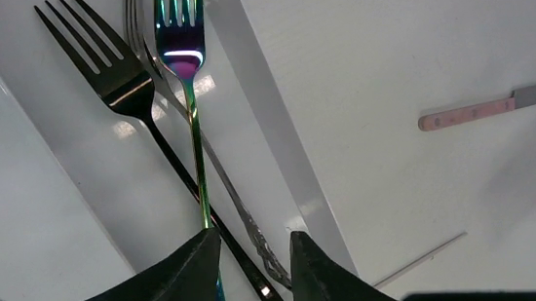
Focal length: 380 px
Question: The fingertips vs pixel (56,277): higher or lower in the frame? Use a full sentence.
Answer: The fingertips are higher in the frame.

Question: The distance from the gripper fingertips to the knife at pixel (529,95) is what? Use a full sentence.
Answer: Measured from the fingertips, the knife at pixel (529,95) is 13 inches away.

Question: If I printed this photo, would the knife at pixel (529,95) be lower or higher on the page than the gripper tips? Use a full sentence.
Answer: In the photo, the knife at pixel (529,95) appears higher than the gripper tips.

